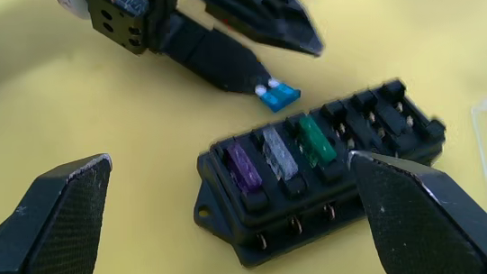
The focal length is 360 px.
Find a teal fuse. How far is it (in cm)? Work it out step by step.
Pixel: (281, 94)
Opposite edges: (270, 79), (286, 105)
Span in pixels = √((286 − 270)² + (105 − 79)²) = 31 px
True span ≈ 1.8 cm
Distance from the camera = focal length × true span ÷ span in pixels = 360 × 1.8 ÷ 31 = 20.9 cm
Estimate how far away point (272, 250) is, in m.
0.14
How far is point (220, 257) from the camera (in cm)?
15.0
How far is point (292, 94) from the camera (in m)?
0.19
